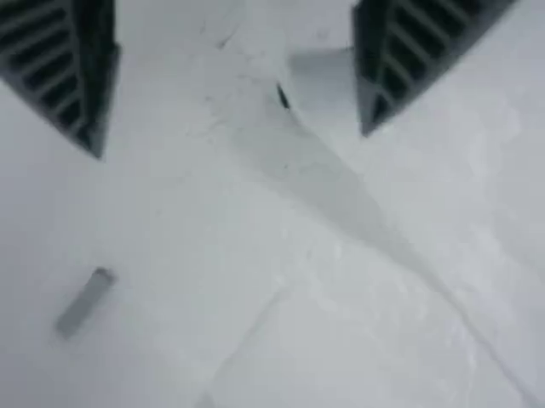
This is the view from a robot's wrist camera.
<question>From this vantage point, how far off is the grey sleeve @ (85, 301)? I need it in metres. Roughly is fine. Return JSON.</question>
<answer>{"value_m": 0.27}</answer>
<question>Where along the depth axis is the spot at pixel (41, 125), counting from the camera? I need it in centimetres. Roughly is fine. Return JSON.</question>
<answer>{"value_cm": 24}</answer>
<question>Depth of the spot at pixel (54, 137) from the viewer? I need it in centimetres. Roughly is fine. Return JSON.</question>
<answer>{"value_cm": 24}</answer>
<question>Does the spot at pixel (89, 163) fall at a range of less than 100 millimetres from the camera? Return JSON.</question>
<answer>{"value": false}</answer>
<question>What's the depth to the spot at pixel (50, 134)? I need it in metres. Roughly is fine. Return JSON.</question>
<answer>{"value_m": 0.24}</answer>
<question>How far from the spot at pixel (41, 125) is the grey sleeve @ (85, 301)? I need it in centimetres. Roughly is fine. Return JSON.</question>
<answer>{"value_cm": 12}</answer>
